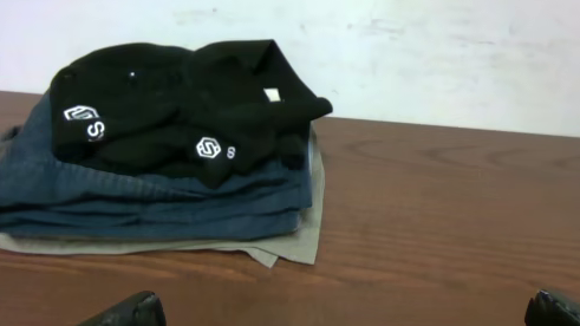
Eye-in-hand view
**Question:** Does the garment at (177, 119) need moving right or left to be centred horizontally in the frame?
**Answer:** right

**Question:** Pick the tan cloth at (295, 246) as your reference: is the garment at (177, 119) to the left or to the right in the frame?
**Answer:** left

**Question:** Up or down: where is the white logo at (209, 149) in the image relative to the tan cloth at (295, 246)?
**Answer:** up

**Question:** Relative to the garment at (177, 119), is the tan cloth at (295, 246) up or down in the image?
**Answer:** down

